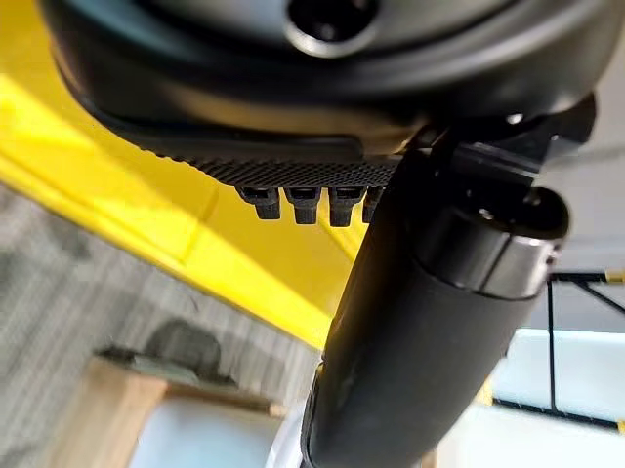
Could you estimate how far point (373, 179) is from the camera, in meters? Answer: About 0.088 m.
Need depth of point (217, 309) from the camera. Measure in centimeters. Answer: About 78.6 cm.
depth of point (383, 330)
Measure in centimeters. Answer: About 6.5 cm.
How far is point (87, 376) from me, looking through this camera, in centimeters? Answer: About 52.4 cm.
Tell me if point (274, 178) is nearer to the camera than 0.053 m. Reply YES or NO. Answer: NO.
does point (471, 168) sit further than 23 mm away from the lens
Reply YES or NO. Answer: YES.
